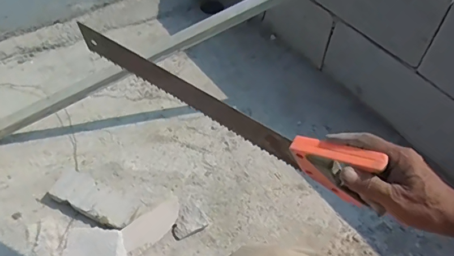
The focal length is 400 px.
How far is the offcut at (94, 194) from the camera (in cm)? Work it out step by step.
Endpoints: (57, 179), (132, 217)
True size ~ 18.9 cm
Apparent size = sqrt((132 - 57)**2 + (217 - 179)**2) = 84 px
Distance from the camera = focal length * true size / apparent size = 400 * 18.9 / 84 = 90.0 cm
